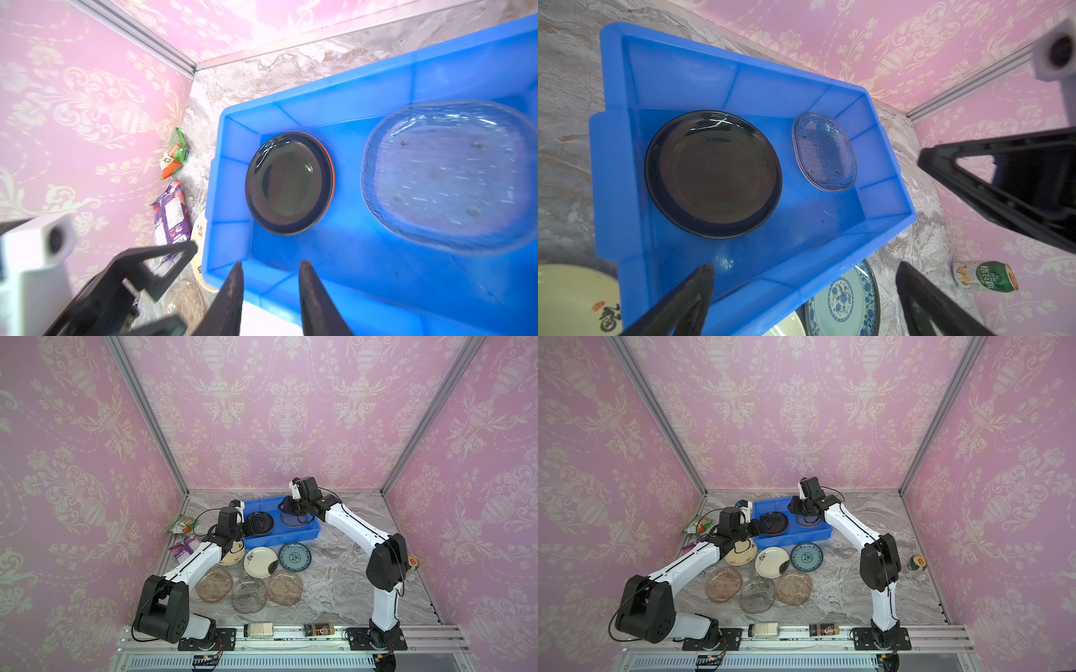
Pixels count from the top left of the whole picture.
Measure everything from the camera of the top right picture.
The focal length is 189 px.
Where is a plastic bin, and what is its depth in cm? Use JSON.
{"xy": [606, 174], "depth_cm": 11.6}
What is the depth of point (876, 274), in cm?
35.7
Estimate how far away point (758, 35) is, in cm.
38.5
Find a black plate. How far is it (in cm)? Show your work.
Position in the image: (713, 174)
Edges: (701, 236), (725, 112)
Size in pixels = sqrt((725 - 701)^2 + (236 - 112)^2) = 126 px
Physical size ≈ 14.3 cm
Depth = focal length * physical size / size in pixels = 189 * 14.3 / 126 = 21.5 cm
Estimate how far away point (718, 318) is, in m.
0.16
